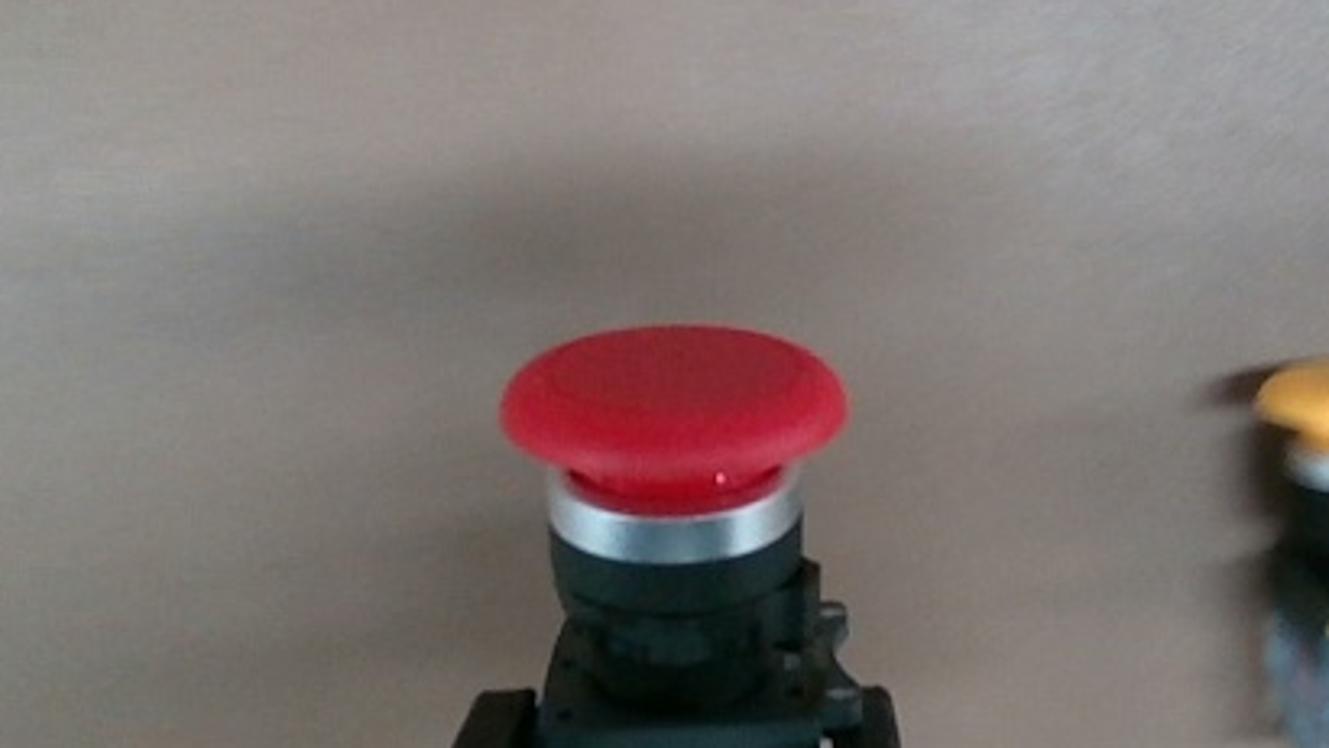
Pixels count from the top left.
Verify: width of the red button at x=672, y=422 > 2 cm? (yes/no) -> Yes.
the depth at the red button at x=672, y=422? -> 5.4 in.
